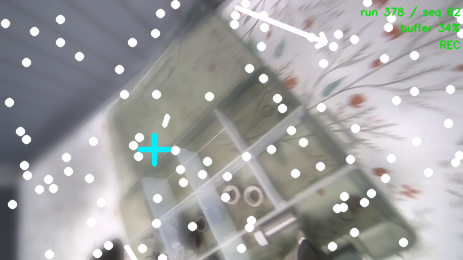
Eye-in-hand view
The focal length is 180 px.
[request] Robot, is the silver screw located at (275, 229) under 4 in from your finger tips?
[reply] No.
